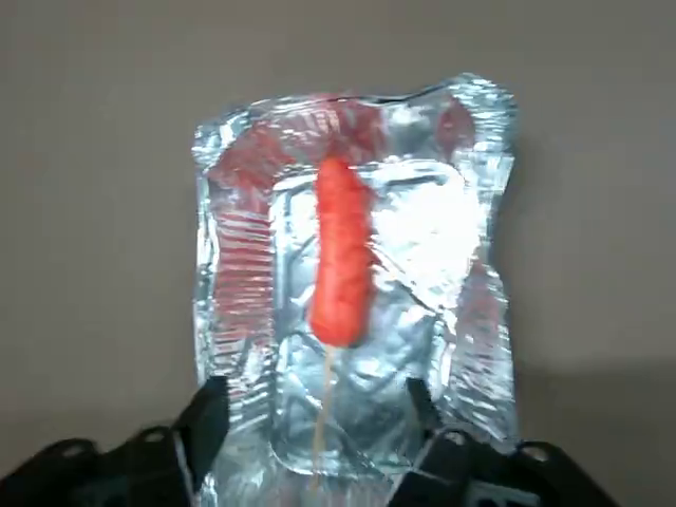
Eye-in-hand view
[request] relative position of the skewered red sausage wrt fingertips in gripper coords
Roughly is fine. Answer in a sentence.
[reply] To bring the fingertips to the skewered red sausage, the gripper must move 0 in right, 2 in up and 3 in forward.
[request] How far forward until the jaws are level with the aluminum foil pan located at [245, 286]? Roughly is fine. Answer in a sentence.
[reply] Looking down the gripper's axis, the fingertips are behind the aluminum foil pan by 3 in.
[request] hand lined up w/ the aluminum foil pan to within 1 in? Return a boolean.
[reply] False
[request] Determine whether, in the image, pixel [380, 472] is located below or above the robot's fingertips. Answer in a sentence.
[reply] Pixel [380, 472] appears below the robot's fingertips in the image.
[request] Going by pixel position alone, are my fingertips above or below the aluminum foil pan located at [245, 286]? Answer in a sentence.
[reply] In the 2D image, the fingertips are below the aluminum foil pan located at [245, 286].
